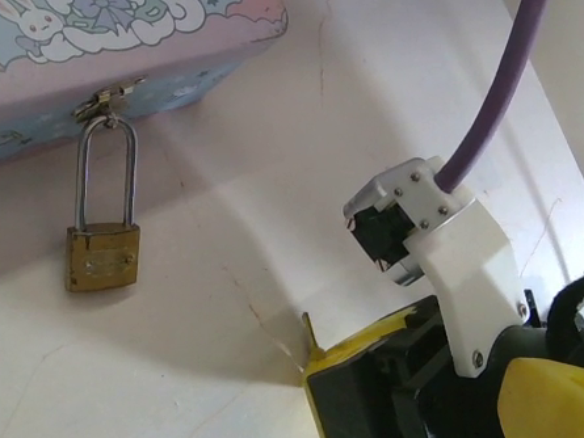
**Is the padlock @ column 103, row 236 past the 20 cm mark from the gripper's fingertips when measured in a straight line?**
no

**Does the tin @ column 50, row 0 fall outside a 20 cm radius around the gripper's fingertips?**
no

